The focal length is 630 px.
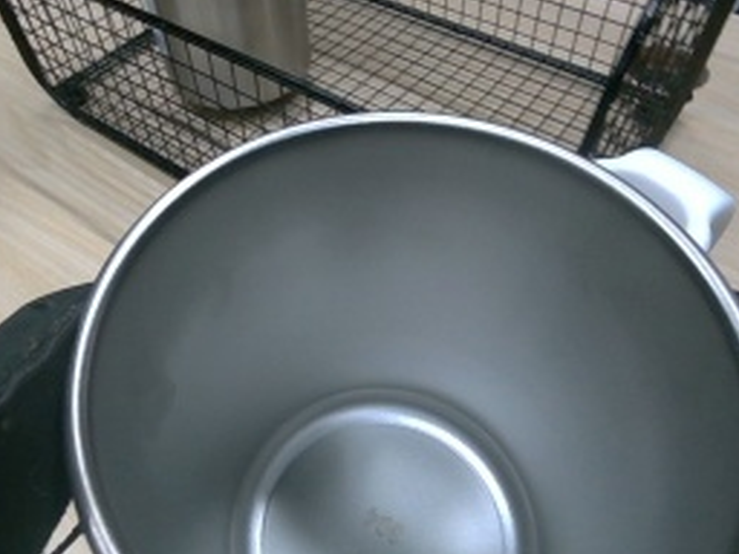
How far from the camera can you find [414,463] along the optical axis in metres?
0.110

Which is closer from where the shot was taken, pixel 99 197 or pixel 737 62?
pixel 99 197

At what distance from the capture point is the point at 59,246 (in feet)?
1.034

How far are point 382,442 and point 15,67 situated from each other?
419 mm

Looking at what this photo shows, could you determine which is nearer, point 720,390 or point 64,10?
point 720,390

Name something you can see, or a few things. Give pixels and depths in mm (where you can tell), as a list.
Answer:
- mug (422, 399): 115 mm
- white handle (676, 188)

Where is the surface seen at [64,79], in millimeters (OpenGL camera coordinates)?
(-199, 129, -397)

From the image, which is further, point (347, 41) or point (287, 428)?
point (347, 41)

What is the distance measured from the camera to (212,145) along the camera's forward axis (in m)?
0.353

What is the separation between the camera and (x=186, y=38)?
248mm

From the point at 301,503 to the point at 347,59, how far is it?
35.3 centimetres

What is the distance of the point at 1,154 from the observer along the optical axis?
35.8cm

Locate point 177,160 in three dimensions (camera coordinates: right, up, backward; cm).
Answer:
(-10.8, 6.6, -34.7)

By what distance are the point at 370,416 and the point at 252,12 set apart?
26.0 centimetres

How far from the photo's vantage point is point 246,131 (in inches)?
14.19

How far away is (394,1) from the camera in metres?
0.440

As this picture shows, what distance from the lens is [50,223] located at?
1.067 feet

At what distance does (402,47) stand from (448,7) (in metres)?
0.057
